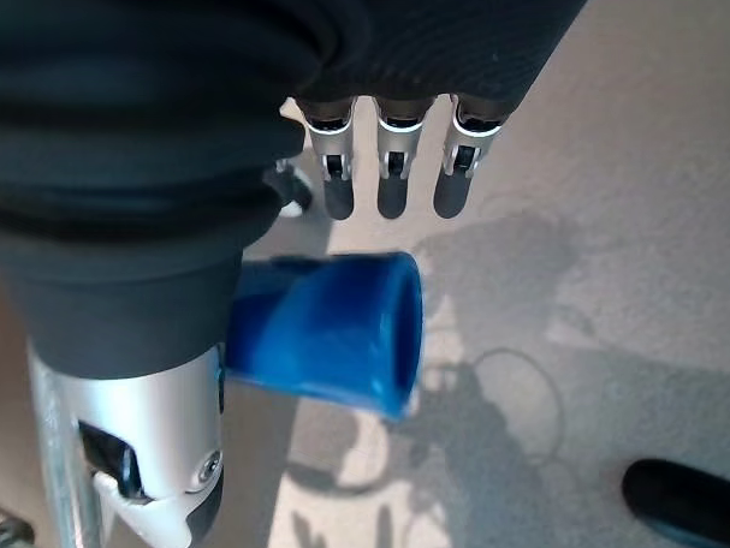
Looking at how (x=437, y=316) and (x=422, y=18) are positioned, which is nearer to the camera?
(x=422, y=18)

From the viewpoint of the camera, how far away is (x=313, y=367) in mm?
99

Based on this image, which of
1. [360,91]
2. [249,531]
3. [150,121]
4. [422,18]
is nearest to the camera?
[150,121]

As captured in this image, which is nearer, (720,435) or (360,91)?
(360,91)

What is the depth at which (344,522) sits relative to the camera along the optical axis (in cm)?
43.6

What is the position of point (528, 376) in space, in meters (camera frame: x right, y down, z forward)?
(0.187, 0.118, 0.439)

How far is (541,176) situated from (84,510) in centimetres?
53.4

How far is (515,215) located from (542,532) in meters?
0.360

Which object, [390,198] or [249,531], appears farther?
[249,531]

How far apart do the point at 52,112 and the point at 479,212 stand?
502mm

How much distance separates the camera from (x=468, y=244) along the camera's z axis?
19.57 inches

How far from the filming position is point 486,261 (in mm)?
486

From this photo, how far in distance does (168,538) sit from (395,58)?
0.408 feet

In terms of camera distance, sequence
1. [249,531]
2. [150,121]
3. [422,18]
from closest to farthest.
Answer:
[150,121]
[422,18]
[249,531]

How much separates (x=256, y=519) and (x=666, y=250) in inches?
22.52

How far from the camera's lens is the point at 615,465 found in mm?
396

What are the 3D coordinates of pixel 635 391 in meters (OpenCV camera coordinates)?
(0.286, 0.125, 0.409)

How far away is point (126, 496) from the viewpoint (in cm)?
7.6

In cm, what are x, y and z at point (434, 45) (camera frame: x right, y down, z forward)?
(1.4, -4.7, 8.1)

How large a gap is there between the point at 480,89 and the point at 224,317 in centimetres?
8.6

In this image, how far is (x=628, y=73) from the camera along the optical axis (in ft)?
1.661

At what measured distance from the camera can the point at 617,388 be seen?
1.359ft

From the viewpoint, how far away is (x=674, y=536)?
360 mm
